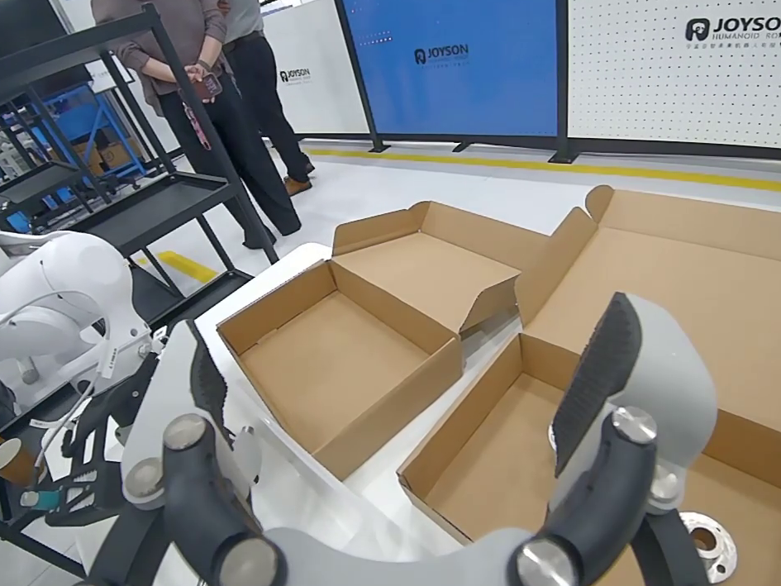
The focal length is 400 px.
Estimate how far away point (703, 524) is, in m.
0.31
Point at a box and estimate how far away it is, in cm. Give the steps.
Position in the image: (345, 363)
Opposite edges: (271, 411), (399, 299)
Apparent size = √((399 - 271)² + (411 - 299)²) = 170 px
True size ≈ 21.9 cm
Distance from the camera = focal length · true size / apparent size = 400 · 21.9 / 170 = 51.5 cm
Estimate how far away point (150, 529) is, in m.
0.07
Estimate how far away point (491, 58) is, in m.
2.06
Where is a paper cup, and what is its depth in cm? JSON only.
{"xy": [10, 460], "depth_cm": 65.7}
